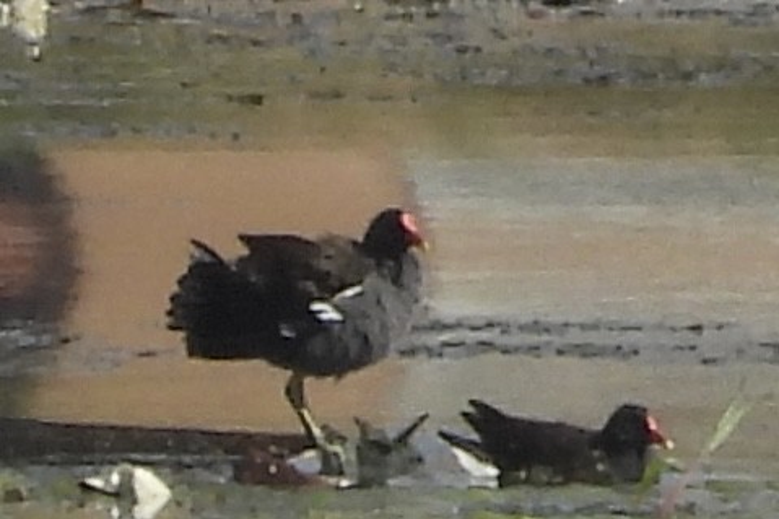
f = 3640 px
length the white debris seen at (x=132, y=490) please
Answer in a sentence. It comes to about 9 centimeters.
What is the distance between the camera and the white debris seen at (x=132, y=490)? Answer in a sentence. It's about 360 centimeters away.
